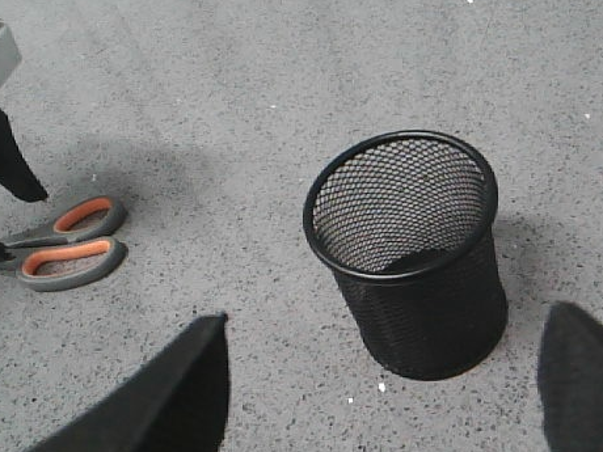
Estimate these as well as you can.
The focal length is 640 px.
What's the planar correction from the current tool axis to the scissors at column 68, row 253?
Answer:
0.214 m left, then 0.131 m down
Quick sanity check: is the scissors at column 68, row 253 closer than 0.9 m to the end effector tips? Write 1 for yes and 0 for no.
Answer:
1
